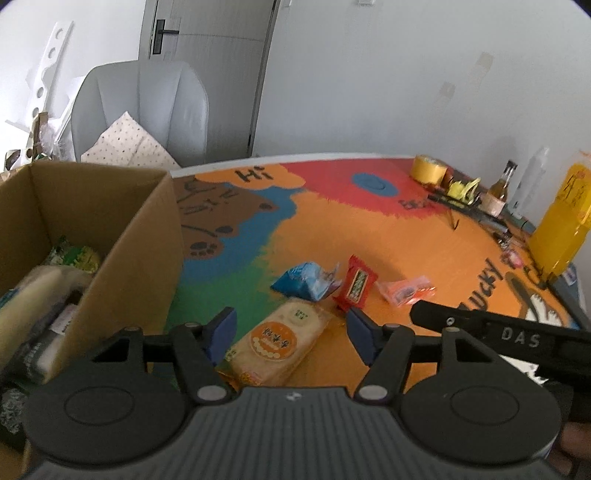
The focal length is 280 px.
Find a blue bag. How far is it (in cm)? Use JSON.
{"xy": [307, 281], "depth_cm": 21.8}
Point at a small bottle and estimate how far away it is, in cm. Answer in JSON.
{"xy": [499, 192], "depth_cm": 47.7}
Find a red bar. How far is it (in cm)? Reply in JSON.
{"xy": [357, 288], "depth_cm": 23.9}
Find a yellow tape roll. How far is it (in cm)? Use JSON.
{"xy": [429, 174], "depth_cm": 53.8}
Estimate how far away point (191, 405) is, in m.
0.06
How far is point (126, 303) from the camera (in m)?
0.11
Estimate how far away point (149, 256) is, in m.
0.14
